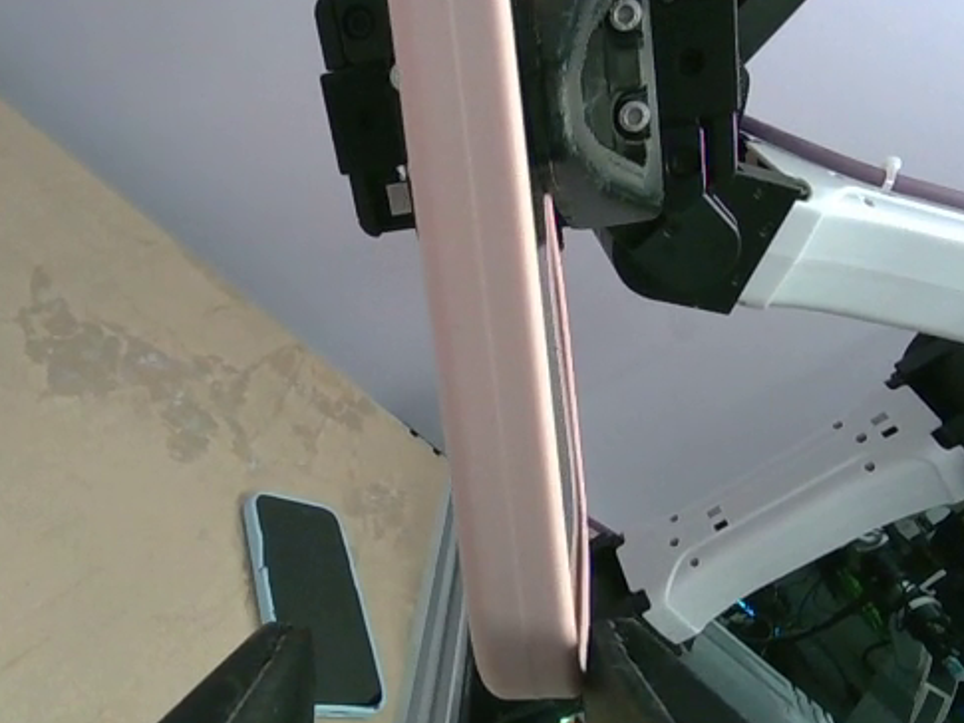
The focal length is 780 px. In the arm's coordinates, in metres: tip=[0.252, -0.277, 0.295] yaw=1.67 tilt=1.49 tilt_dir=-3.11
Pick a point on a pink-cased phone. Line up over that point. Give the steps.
Pink-cased phone: pixel (489, 269)
Where the gripper would land: (448, 664)
Error right in the picture ≈ -0.027 m, after correcting for the viewing angle (in raw pixels, the point is right of the landing spot)
Error up in the picture ≈ 0.009 m
Picture right, in the arm's axes = (cos(yaw), sin(yaw)) = (cos(1.67), sin(1.67)) = (-0.099, 0.995)
Picture up, in the arm's axes = (-sin(yaw), cos(yaw)) = (-0.995, -0.099)
Move = error right · picture right + error up · picture up = -0.027 · (-0.099, 0.995) + 0.009 · (-0.995, -0.099) = (-0.006, -0.028) m
Goal = tip + move = (0.252, -0.277) + (-0.006, -0.028) = (0.246, -0.305) m
Distance to move = √((-0.006)² + (-0.028)²) = 0.029 m
Lined up to begin with (within 0.02 m)? 0.029 ≥ 0.02, so no
